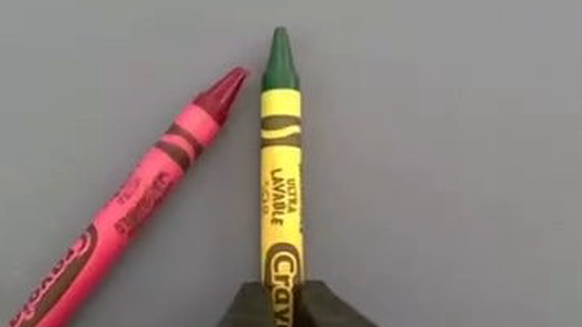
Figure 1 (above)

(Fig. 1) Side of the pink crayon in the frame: left.
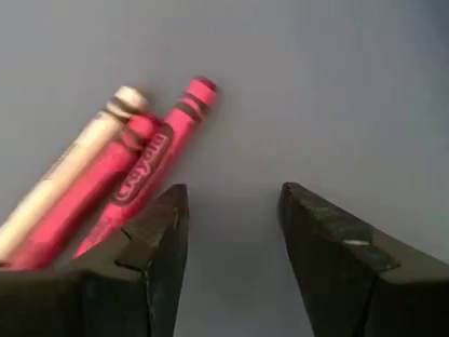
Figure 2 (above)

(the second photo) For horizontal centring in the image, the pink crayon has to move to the right.
